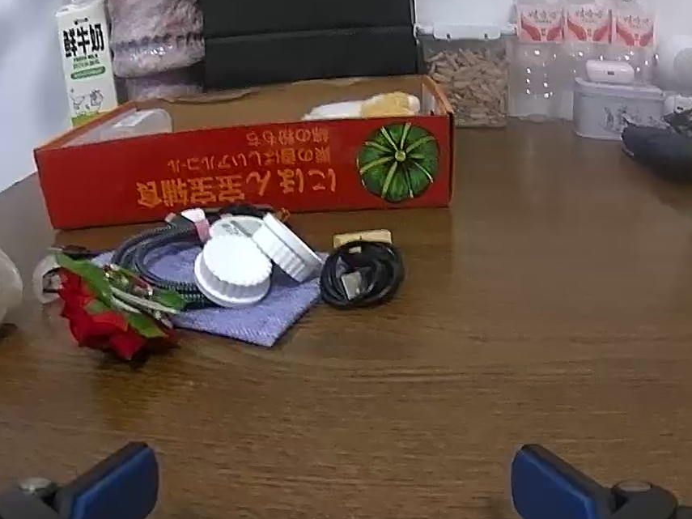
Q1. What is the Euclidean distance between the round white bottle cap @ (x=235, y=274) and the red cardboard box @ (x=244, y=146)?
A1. 15.0 cm.

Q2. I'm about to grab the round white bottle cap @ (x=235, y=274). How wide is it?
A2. 4.1 cm.

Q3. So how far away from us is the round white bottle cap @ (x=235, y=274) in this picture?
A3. 30.4 cm.

